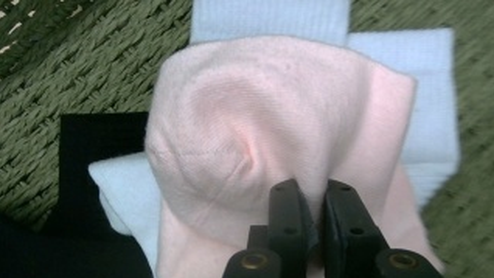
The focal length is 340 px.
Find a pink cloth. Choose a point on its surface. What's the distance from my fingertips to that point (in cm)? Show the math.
Where the fingertips would meet: at (306, 208), depth ≈ 11.4 cm
Pink cloth: at (278, 109), depth ≈ 9.3 cm
Forward = object depth − fingertip depth = 9.3 − 11.4 = -2.1 cm
Right of the fingertips ≈ -0.9 cm
Down from the fingertips ≈ -2.9 cm
Straight-line distance = √(forward² + right² + down²) = √((-2.1)² + (-0.9)² + (-2.9)²) = 3.7 cm
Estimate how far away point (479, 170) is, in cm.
15.7
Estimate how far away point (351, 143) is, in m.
0.11
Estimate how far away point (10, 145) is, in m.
0.16
